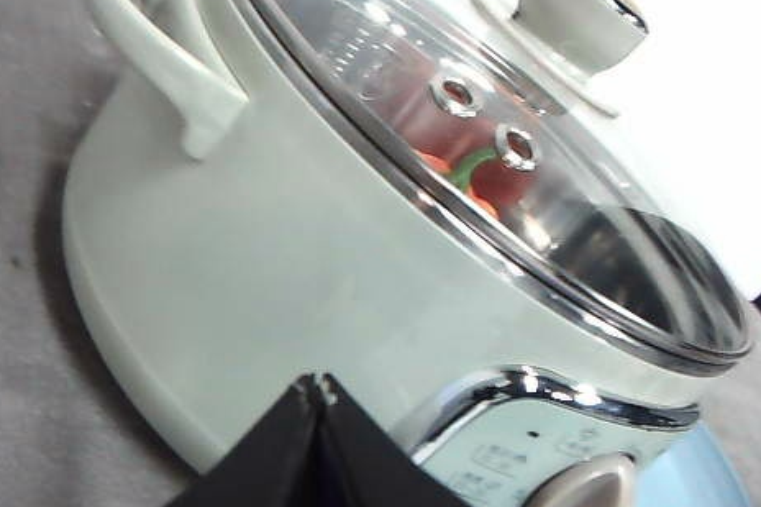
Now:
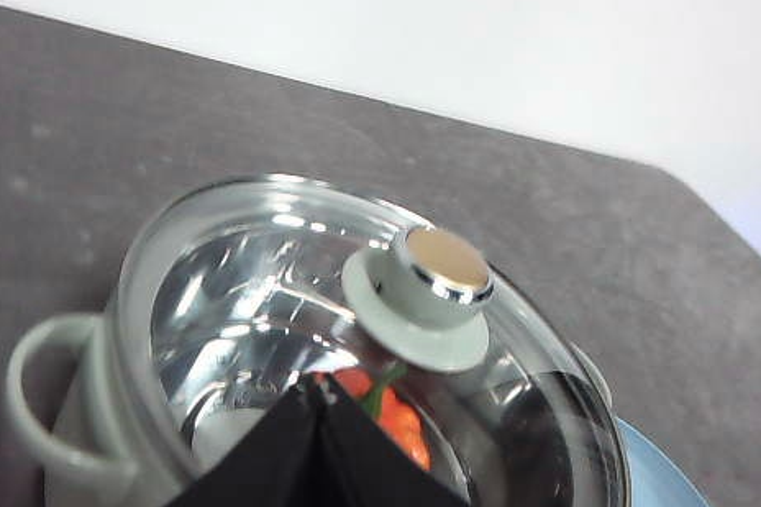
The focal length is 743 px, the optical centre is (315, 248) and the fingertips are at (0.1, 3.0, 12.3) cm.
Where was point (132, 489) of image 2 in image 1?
[235, 126]
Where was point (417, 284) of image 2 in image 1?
out of view
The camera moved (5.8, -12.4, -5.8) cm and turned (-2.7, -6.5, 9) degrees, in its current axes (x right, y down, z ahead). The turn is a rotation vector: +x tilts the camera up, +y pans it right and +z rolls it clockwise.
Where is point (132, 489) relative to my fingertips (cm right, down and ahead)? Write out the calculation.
Match in image 1: (235, 126)
Lens distortion: small
Without the rotation = (235, 126) rotated by (2.7, 6.5, -9) degrees = (298, 98)
Disparity in y = 98 - 489 = -391 px
Pixels from centre = 98 - 248 = -150 px
Depth = (focal length * move down - pixels from centre * move ahead) / disparity = (743 * (-12.4) - (-150) * (-5.8)) / (-391) = (-9213.2 - 870) / (-391) = -10083.2 / (-391) = 25.8 cm
Right of the camera = (x - centre x) * depth / focal length = (132 - 315) * 25.8 / 743 = -6.4 cm
Down from the camera = (y - centre y) * depth / focal length = (489 - 248) * 25.8 / 743 = 8.4 cm
Offset = (right, down, depth) - fingertips = (-6.4, 8.4, 25.8) - (0.1, 3.0, 12.3) = (-6.5, 5.4, 13.5) cm
Between the fingers? no
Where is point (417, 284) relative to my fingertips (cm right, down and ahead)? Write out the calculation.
Match in image 1: out of view, so can't triangulate
Depth ~ 28.6 cm
Right of the camera = (x - centre x) * depth / focal length = (417 - 315) * 28.6 / 743 = 3.9 cm
Down from the camera = (y - centre y) * depth / focal length = (284 - 248) * 28.6 / 743 = 1.4 cm
Offset = (right, down, depth) - fingertips = (3.9, 1.4, 28.6) - (0.1, 3.0, 12.3) = (3.8, -1.6, 16.3) cm
Between the fingers? no
